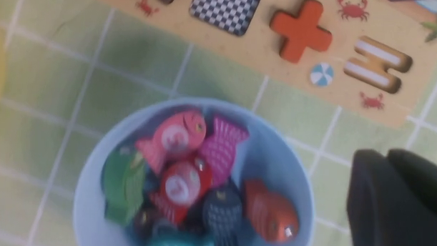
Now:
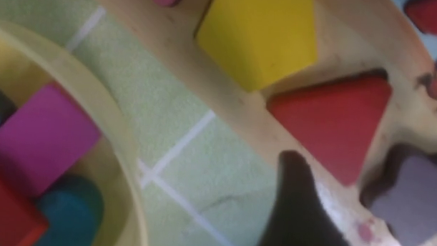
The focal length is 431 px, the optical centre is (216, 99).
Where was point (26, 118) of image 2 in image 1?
out of view
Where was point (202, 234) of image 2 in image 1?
[59, 55]
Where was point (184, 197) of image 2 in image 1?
[37, 34]
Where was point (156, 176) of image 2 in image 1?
[15, 27]
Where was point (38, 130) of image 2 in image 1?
out of view
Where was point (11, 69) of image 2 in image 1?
out of view
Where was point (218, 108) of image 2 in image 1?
out of view
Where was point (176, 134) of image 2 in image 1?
out of view
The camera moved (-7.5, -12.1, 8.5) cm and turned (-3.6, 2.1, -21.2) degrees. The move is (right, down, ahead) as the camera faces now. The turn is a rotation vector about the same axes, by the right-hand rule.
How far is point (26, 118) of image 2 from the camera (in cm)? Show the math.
Same point in image 1: out of view, so can't triangulate
Depth ≈ 13.1 cm
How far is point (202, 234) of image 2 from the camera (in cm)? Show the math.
Same point in image 1: (59, 55)
Lens distortion: small
Corrected for the turn = (59, 55) rotated by (3.6, -2.1, 21.2) degrees = (72, -31)
Shift in y = -31 − 234 = -265 px
Pixels from centre = -31 − 99 = -130 px
Depth = (focal length × move down − pixels from centre × move ahead) ÷ shift = (431 × (-12.1) − (-130) × 8.5) ÷ (-265) = (-5215.1 − (-1105)) ÷ (-265) = -4110.1 ÷ (-265) = 15.5 cm
